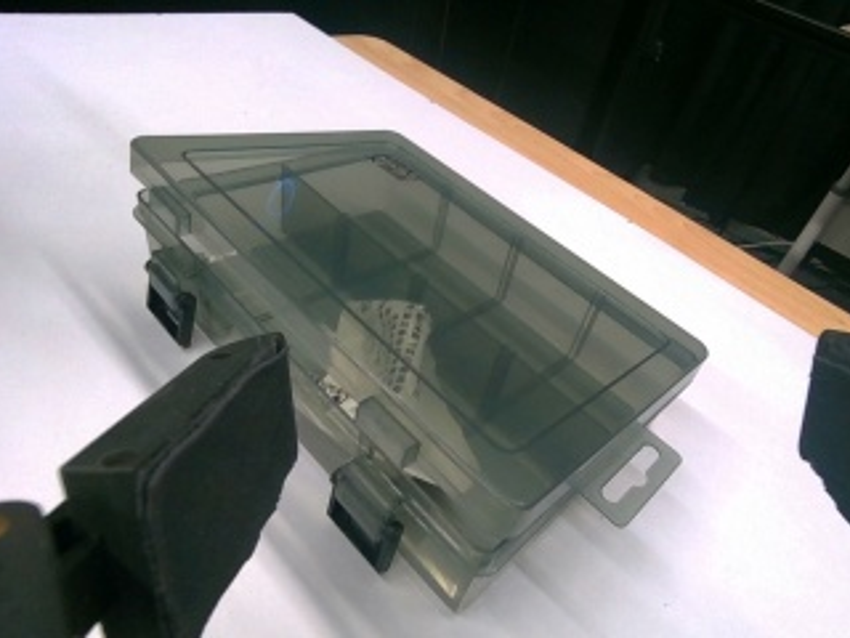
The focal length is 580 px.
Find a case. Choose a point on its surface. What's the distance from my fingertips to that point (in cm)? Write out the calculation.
Where the fingertips would meet: pixel (544, 353), depth ≈ 11.2 cm
Case: pixel (490, 370), depth ≈ 21.8 cm
Ahead = object depth − fingertip depth = 21.8 − 11.2 = 10.6 cm
Right of the fingertips ≈ -1.2 cm
Down from the fingertips ≈ 1.3 cm
Distance = √(ahead² + right² + down²) = √(10.6² + (-1.2)² + 1.3²) = 10.7 cm
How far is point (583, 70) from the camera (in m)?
1.425
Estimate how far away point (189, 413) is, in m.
0.067
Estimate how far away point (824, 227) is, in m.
1.497
